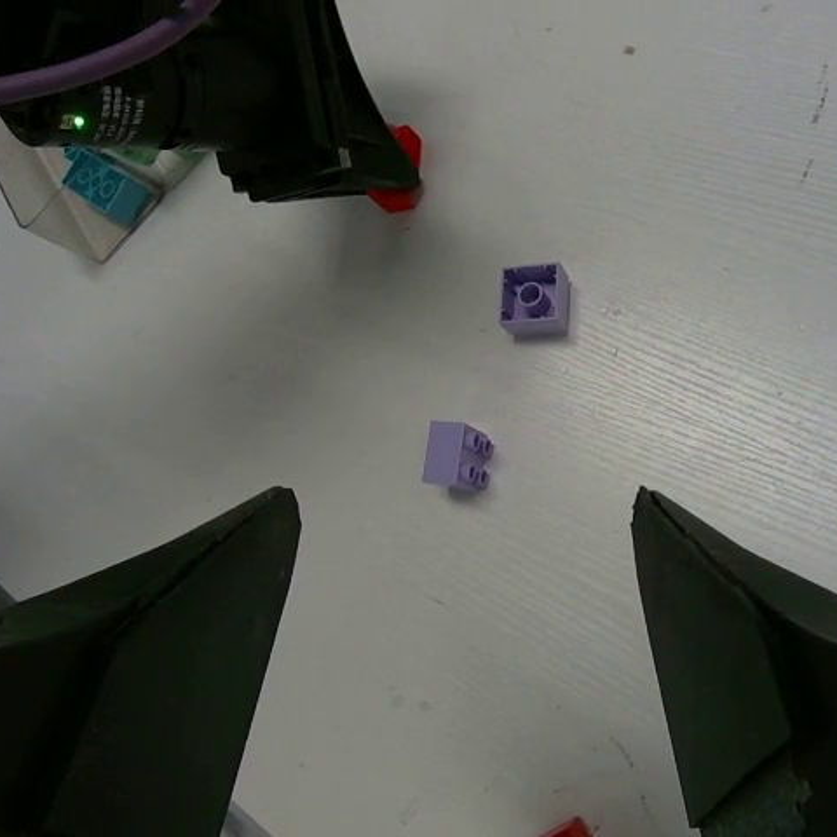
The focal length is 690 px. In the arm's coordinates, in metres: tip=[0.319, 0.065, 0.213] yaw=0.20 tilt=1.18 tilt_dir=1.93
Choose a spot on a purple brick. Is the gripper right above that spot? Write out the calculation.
Purple brick: pixel (455, 457)
Spot straight below the gripper: (624, 564)
Error right in the picture ≈ -0.075 m
Error up in the picture ≈ 0.051 m
Picture right, in the arm's axes = (cos(yaw), sin(yaw)) = (cos(0.20), sin(0.20)) = (0.980, 0.199)
Picture up, in the arm's axes = (-sin(yaw), cos(yaw)) = (-0.199, 0.980)
Move = error right × picture right + error up × picture up = -0.075 × (0.980, 0.199) + 0.051 × (-0.199, 0.980) = (-0.084, 0.035) m
Target = tip + move = (0.319, 0.065) + (-0.084, 0.035) = (0.235, 0.100) m
Distance to move = √((-0.084)² + 0.035²) = 0.091 m
Lined up (within 0.02 m)? 0.091 ≥ 0.02, so no
